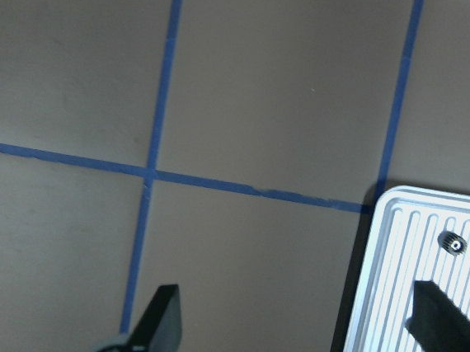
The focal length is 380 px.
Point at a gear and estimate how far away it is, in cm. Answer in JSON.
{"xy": [453, 241], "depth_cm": 41.0}
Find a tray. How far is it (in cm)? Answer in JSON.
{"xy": [404, 269], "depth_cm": 41.7}
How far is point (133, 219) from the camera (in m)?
0.400
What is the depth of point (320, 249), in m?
0.412
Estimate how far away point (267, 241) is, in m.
0.409
